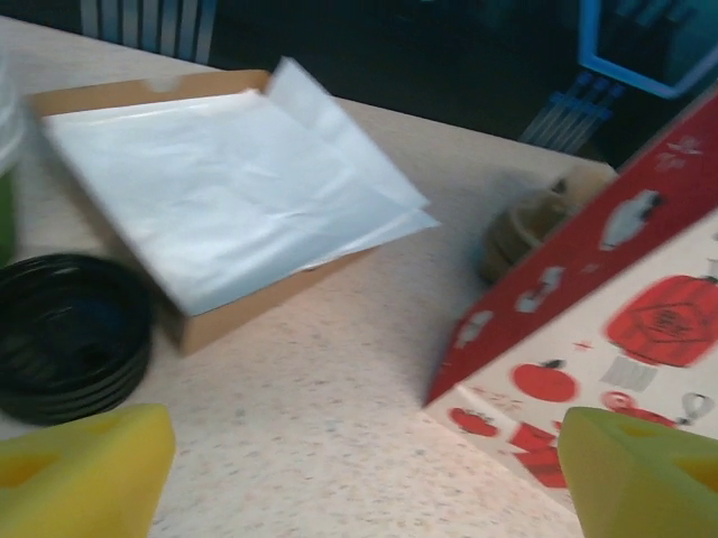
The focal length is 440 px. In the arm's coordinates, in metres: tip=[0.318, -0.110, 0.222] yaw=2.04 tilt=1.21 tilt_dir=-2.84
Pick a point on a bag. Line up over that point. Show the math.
Bag: pixel (606, 325)
Where the gripper would land: below the picture
Error right in the picture ~ 0.154 m
Error up in the picture ~ 0.090 m
Picture right, in the arm's axes = (cos(yaw), sin(yaw)) = (cos(2.04), sin(2.04)) = (-0.452, 0.892)
Picture up, in the arm's axes = (-sin(yaw), cos(yaw)) = (-0.892, -0.452)
Move = error right * picture right + error up * picture up = 0.154 * (-0.452, 0.892) + 0.090 * (-0.892, -0.452) = (-0.150, 0.097) m
Target = tip + move = (0.318, -0.110) + (-0.150, 0.097) = (0.168, -0.013) m
Length of the move = sqrt((-0.150)**2 + 0.097**2) = 0.179 m
Lined up before moving (within 0.02 m)? 0.179 >= 0.02, so no
